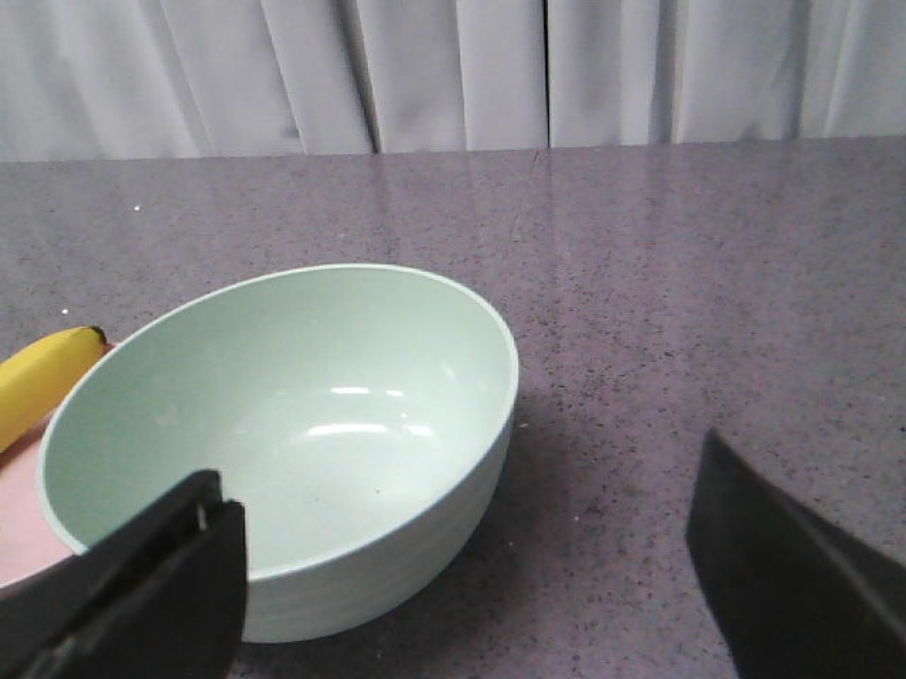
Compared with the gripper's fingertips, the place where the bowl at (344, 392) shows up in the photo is higher.
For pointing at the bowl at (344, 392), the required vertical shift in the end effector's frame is down.
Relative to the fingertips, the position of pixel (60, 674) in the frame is lower.
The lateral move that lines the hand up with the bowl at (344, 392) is 6.4 cm left.
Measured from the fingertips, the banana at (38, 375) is 40.0 cm away.
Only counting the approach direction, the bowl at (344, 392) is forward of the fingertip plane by 25.8 cm.
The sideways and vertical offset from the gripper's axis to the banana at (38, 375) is 25.4 cm left and 10.9 cm down.
